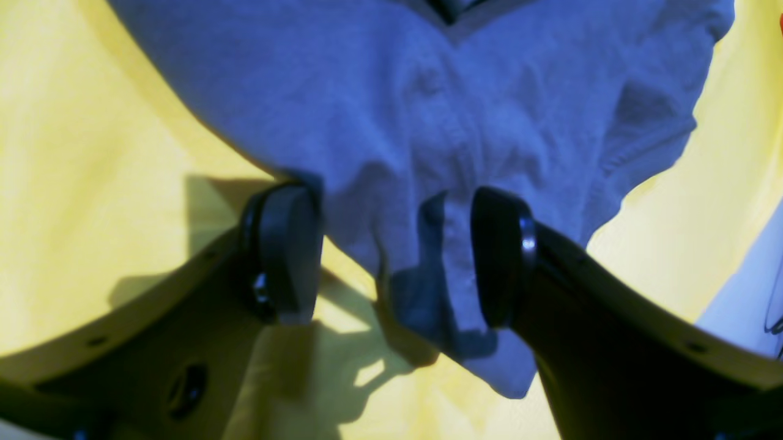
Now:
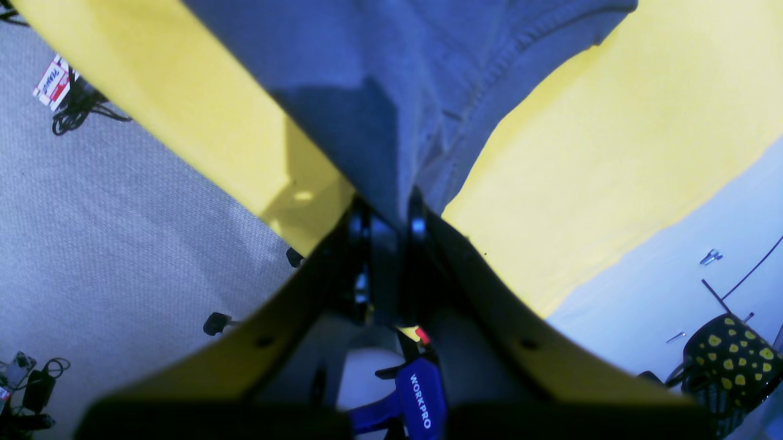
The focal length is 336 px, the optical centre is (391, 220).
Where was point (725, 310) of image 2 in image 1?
out of view
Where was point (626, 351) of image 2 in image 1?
out of view
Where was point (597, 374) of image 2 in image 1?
on the gripper
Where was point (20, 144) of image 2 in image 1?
out of view
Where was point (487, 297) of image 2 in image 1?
on the gripper
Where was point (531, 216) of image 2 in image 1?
out of view
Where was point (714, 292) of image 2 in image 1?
out of view
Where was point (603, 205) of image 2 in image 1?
out of view
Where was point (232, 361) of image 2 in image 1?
on the gripper
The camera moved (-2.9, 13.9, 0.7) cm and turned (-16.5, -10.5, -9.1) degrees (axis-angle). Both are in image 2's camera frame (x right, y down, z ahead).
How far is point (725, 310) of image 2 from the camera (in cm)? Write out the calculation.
Same point in image 1: out of view, so can't triangulate
Depth: about 41.4 cm
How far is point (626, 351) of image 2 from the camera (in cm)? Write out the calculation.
Same point in image 1: out of view, so can't triangulate
Depth: about 40.8 cm
